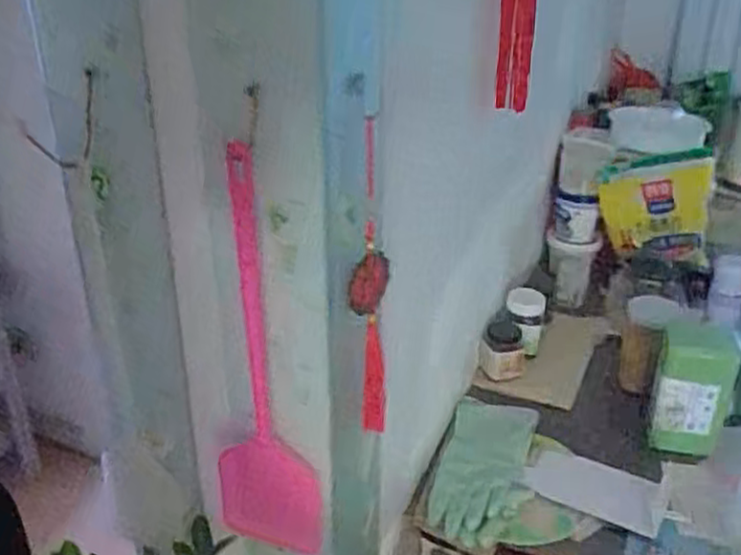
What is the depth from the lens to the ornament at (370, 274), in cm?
72.2
